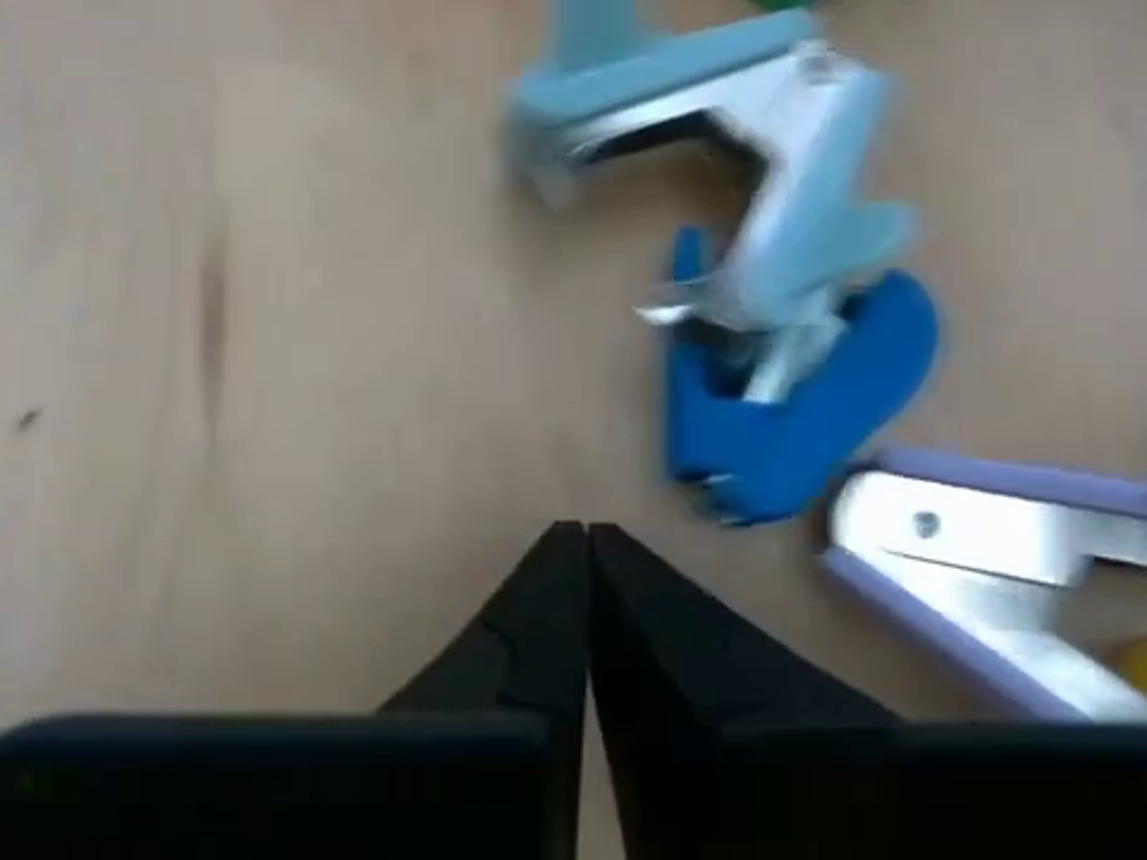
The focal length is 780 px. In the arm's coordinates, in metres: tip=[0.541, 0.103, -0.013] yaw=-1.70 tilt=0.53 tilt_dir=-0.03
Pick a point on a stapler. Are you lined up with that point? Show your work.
Stapler: at (1047, 562)
Going straight down, the gripper lands at: (593, 561)
Error right in the image ≈ 0.053 m
Error up in the image ≈ 0.000 m
Image right, in the arm's axes = (cos(yaw), sin(yaw)) = (cos(-1.70), sin(-1.70)) = (-0.129, -0.992)
Image up, in the arm's axes = (-sin(yaw), cos(yaw)) = (0.992, -0.129)
Move = error right × image right + error up × image up = 0.053 × (-0.129, -0.992) + 0.000 × (0.992, -0.129) = (-0.007, -0.053) m
Goal = tip + move = (0.541, 0.103) + (-0.007, -0.053) = (0.534, 0.050) m
Distance to move = √((-0.007)² + (-0.053)²) = 0.053 m
Lined up (within 0.02 m)? 0.053 ≥ 0.02, so no
